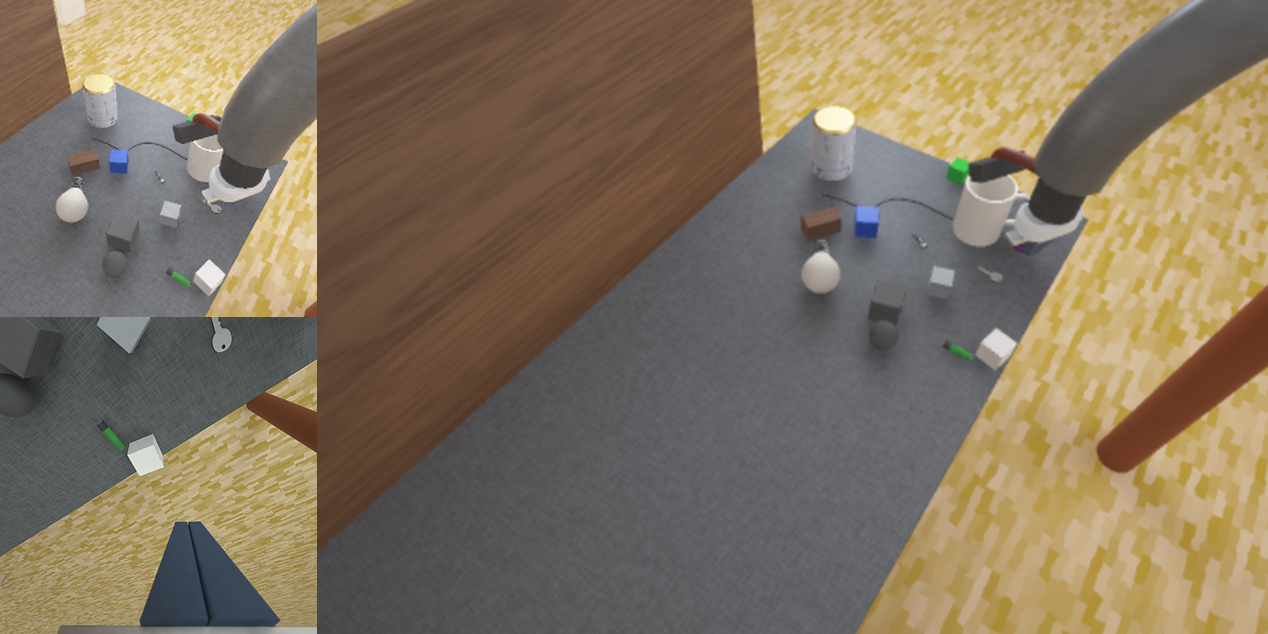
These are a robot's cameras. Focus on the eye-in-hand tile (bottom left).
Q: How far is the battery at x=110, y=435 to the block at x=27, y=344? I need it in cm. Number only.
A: 11.1
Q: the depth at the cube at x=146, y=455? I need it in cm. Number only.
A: 22.3
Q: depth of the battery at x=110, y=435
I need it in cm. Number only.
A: 23.2
